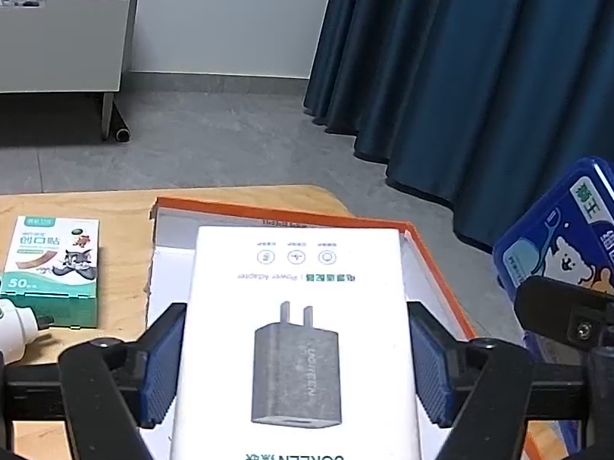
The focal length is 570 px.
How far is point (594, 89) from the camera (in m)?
1.039
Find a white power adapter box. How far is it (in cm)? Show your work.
Pixel: (297, 355)
Edge pixels: (181, 356), (411, 358)
Apparent size = sqrt((411 - 181)^2 + (358 - 356)^2) = 230 px
Real size: about 5.1 cm
Depth = focal length * real size / apparent size = 570 * 5.1 / 230 = 12.6 cm
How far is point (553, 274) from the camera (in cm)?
15.8
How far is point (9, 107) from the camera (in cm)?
155.2
